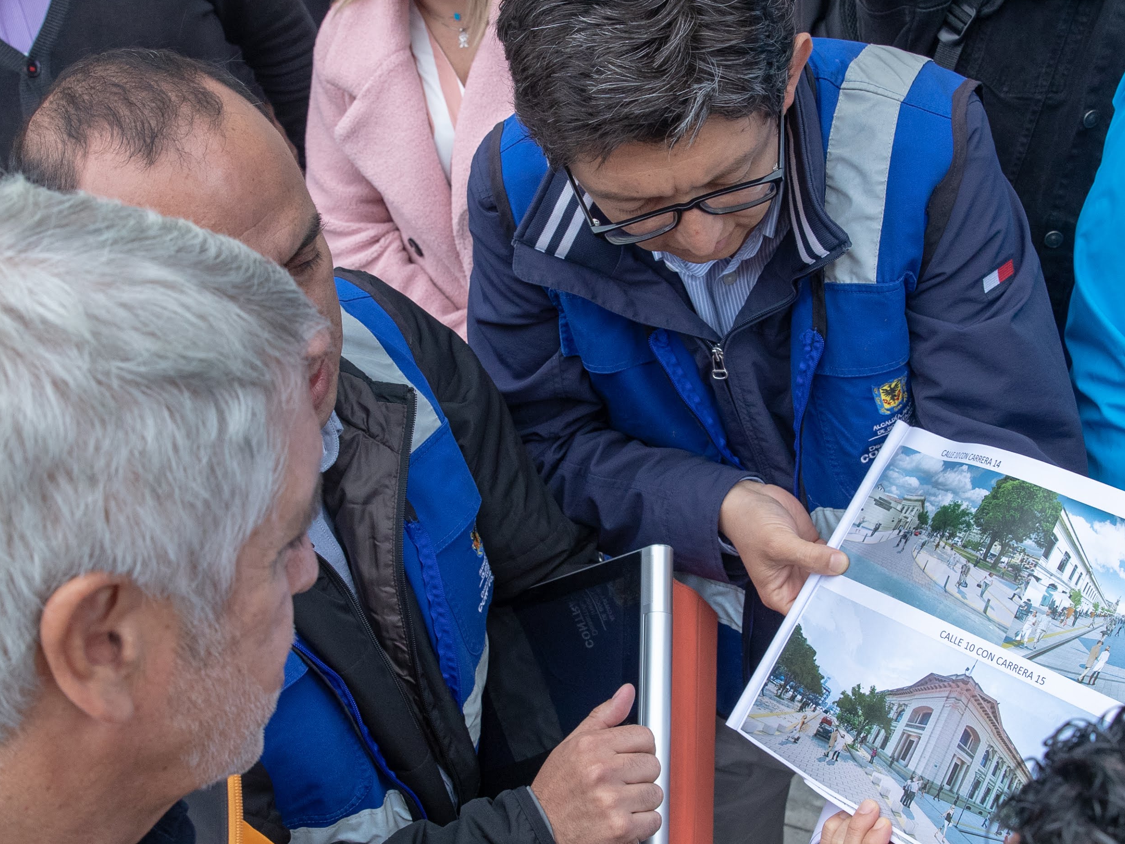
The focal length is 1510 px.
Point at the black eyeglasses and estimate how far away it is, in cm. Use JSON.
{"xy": [679, 210], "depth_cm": 115.7}
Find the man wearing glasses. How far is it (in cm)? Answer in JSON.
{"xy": [746, 370], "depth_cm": 126.5}
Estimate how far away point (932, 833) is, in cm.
106.6
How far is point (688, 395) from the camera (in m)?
1.297
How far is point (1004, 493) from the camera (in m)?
1.125
